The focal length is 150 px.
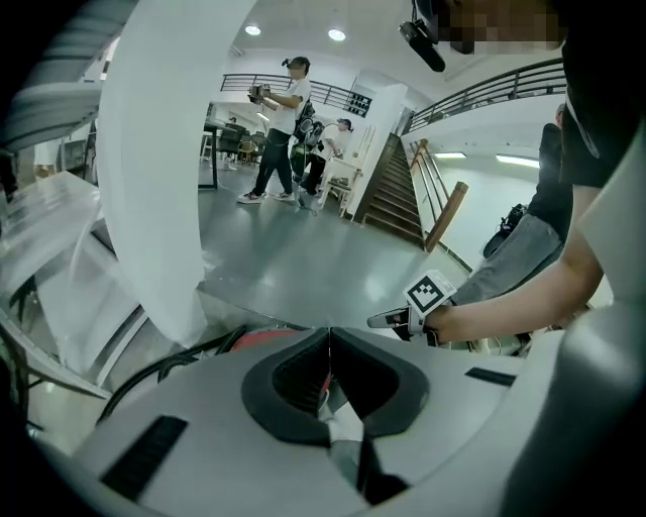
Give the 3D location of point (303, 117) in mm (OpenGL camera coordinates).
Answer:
(-221, 1419, -1231)

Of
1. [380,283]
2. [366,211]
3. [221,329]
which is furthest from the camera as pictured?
[366,211]

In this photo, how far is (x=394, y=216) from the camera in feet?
7.90

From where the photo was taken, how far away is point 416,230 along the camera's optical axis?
7.980 feet

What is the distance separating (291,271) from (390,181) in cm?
293.6

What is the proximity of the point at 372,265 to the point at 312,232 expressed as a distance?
617 mm

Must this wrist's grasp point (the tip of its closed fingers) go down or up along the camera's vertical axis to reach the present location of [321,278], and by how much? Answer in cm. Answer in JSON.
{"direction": "down", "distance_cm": 7.8}

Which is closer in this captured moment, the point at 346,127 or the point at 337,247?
the point at 337,247

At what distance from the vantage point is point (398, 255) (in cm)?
165.9

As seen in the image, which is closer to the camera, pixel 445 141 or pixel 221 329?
pixel 221 329

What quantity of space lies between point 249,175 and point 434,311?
136.58 inches

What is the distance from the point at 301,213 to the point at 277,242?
776mm

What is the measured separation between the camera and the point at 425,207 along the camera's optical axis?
10.237ft

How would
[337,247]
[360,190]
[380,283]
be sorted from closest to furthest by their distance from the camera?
[380,283] → [337,247] → [360,190]

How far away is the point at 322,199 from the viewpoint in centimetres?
214.2

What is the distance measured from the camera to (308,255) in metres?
1.06

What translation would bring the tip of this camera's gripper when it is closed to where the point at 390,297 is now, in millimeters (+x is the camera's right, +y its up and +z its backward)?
(437, -226, -870)

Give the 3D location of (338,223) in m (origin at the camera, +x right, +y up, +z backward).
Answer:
(0.168, 0.407, -1.850)

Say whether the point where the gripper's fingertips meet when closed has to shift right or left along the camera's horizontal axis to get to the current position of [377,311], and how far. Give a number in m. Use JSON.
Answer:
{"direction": "right", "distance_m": 0.293}

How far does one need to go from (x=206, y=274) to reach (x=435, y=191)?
3408 millimetres

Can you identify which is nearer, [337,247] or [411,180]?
[337,247]

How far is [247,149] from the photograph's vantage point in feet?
11.44

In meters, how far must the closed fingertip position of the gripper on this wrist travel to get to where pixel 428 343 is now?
0.28

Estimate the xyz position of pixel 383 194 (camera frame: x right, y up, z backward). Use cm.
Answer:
(105.2, 113.1, -256.1)

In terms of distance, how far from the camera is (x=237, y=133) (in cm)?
230.8

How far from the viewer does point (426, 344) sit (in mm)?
253

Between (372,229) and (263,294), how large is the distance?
186.7 centimetres
